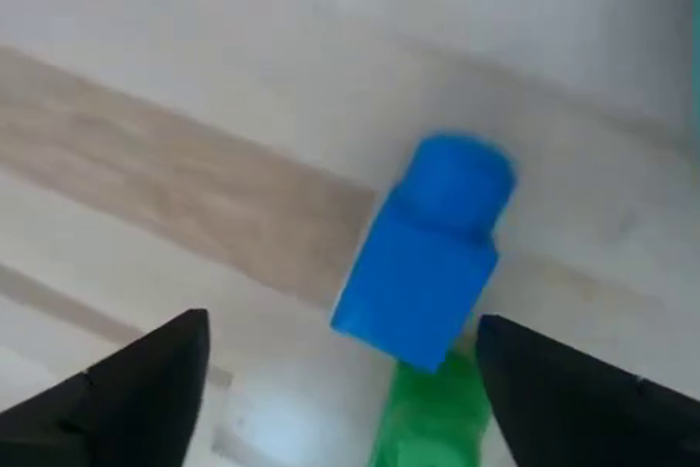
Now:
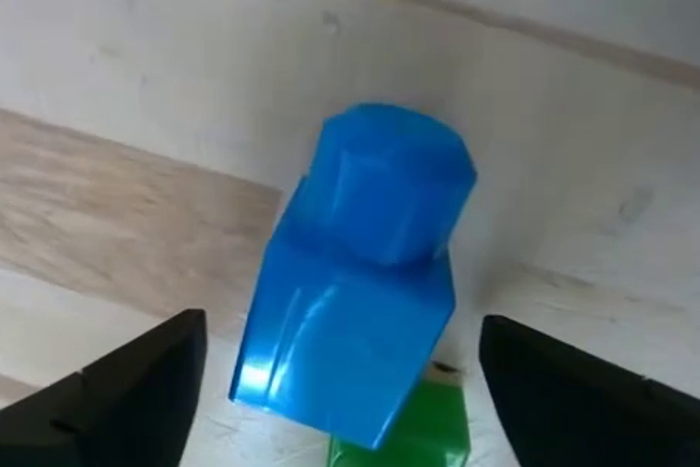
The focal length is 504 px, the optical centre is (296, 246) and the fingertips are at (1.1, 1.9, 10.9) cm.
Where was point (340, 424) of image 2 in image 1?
[404, 351]
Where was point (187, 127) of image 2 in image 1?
[317, 139]
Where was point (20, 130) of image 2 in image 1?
[196, 133]
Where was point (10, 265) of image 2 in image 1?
[159, 231]
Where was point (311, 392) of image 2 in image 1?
[386, 324]
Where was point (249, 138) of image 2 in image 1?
[361, 151]
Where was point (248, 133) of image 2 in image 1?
[360, 148]
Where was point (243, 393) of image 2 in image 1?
[337, 323]
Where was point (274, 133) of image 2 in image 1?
[379, 150]
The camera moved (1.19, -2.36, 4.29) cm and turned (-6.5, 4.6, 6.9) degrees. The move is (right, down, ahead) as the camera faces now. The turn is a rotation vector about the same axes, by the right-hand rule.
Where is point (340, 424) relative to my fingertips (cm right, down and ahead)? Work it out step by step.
In image 1: (404, 351)
Lens distortion: small
With the camera's turn undone = (404, 351) rotated by (6.5, -4.6, -6.9) degrees = (369, 281)
Parallax in y = 281 - 424 = -143 px
Pixels from centre = 281 - 246 = 35 px
Depth = (focal length × move down - pixels from centre × move ahead) / parallax = (504 × (-2.36) - 35 × 4.29) / (-143) = (-1189.44 - 150.15) / (-143) = -1339.59 / (-143) = 9.4 cm
Right of the camera = (x - centre x) × depth / focal length = (340 - 296) × 9.4 / 504 = 0.8 cm
Down from the camera = (y - centre y) × depth / focal length = (424 - 246) × 9.4 / 504 = 3.3 cm
Offset = (right, down, depth) - fingertips = (0.8, 3.3, 9.4) - (1.1, 1.9, 10.9) = (-0.3, 1.4, -1.5) cm
Is that point where the fingertips would close? yes
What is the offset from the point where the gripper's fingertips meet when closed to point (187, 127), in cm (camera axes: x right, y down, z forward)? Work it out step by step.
In image 1: (317, 139)
Lens distortion: small
With the camera's turn undone = (317, 139) rotated by (6.5, -4.6, -6.9) degrees = (260, 78)
Parallax in x = 260 - 187 = 73 px
Pixels from centre = 260 - 296 = -36 px
Depth = (focal length × move right - pixels from centre × move ahead) / parallax = (504 × 1.19 - (-36) × 4.29) / 73 = (599.76 - (-154.44)) / 73 = 754.2 / 73 = 10.3 cm
Right of the camera = (x - centre x) × depth / focal length = (187 - 296) × 10.3 / 504 = -2.2 cm
Down from the camera = (y - centre y) × depth / focal length = (127 - 246) × 10.3 / 504 = -2.4 cm
Offset = (right, down, depth) - fingertips = (-2.2, -2.4, 10.3) - (1.1, 1.9, 10.9) = (-3.3, -4.3, -0.6) cm
Is that point where the fingertips would close? no
